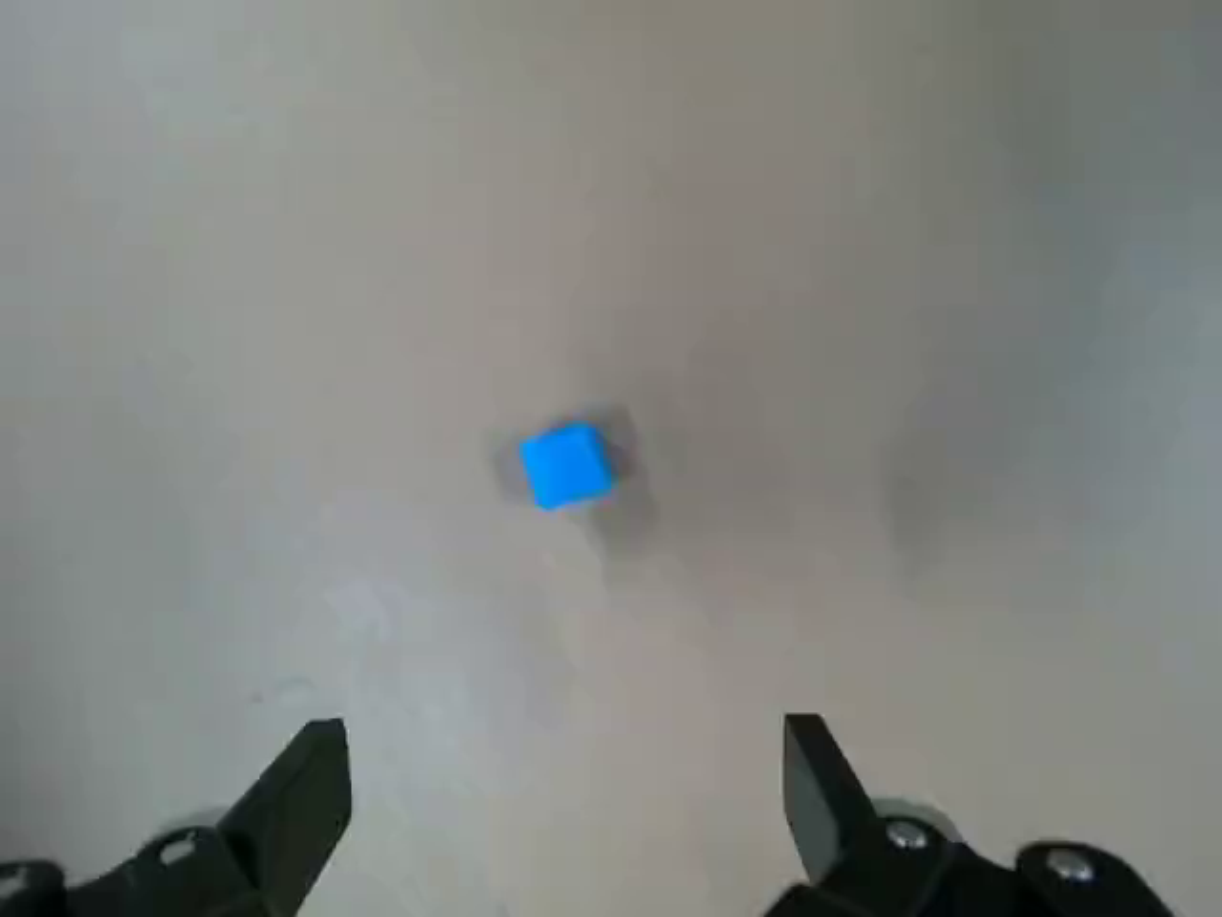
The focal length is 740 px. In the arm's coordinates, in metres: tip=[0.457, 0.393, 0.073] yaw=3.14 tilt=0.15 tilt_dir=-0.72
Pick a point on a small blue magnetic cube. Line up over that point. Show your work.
Small blue magnetic cube: pixel (566, 463)
Where the gripper would land: (612, 637)
Gap right in the picture: about -0.010 m
Gap up in the picture: about 0.053 m
Picture right, in the arm's axes = (cos(yaw), sin(yaw)) = (cos(3.14), sin(3.14)) = (-1.000, 0.002)
Picture up, in the arm's axes = (-sin(yaw), cos(yaw)) = (-0.002, -1.000)
Move = gap right * picture right + gap up * picture up = -0.010 * (-1.000, 0.002) + 0.053 * (-0.002, -1.000) = (0.010, -0.053) m
New position = tip + move = (0.457, 0.393) + (0.010, -0.053) = (0.467, 0.340) m
Length of the move = sqrt(0.010^2 + (-0.053)^2) = 0.054 m
Already lined up (within 0.02 m)? 0.054 >= 0.02, so no
